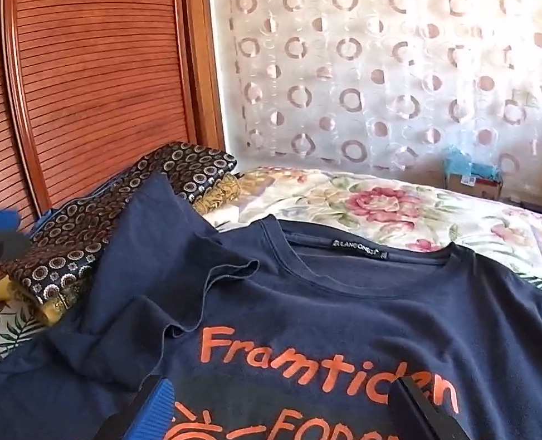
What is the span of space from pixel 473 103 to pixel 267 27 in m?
1.211

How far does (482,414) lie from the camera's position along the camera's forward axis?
15.2cm

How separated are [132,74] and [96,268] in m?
0.866

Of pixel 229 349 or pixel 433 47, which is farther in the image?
pixel 433 47

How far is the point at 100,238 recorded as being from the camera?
30.5 centimetres

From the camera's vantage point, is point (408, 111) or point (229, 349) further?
point (408, 111)

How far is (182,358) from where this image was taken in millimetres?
223

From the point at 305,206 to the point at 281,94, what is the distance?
1.171m

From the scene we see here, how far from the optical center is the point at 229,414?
0.181 meters

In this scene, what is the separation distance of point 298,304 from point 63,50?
858mm

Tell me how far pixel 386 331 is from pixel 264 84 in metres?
2.057

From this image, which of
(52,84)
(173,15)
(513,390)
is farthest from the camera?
(173,15)

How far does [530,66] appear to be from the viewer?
1330 mm

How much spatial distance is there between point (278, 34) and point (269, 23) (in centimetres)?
8.9

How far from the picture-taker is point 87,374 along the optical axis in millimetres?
213

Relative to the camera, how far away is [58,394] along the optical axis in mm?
196

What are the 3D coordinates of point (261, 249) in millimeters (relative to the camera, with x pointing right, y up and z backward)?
(-9, -28, -331)

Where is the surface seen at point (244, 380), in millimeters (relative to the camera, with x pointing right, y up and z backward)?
(-17, -100, -205)

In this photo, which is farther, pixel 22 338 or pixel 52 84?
pixel 52 84

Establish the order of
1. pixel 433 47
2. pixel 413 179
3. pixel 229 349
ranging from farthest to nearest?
pixel 413 179 → pixel 433 47 → pixel 229 349

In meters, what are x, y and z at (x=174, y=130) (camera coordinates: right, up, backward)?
(-0.328, 0.322, -1.169)

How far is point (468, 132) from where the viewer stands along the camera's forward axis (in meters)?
1.639

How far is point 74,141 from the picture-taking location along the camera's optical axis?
0.798 m
